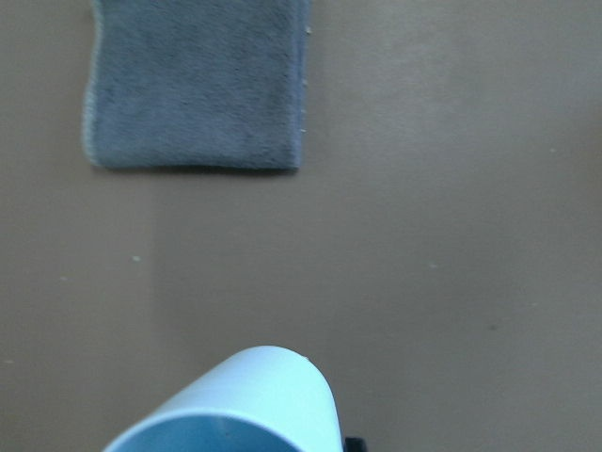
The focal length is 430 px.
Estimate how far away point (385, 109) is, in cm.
25.1
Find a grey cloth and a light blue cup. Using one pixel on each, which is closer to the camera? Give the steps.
Grey cloth: at (195, 84), depth ≈ 25.2 cm
Light blue cup: at (254, 391), depth ≈ 14.6 cm
Compare the depths: 14.6 < 25.2
Closer: light blue cup
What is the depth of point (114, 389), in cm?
24.0
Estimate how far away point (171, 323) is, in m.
0.243
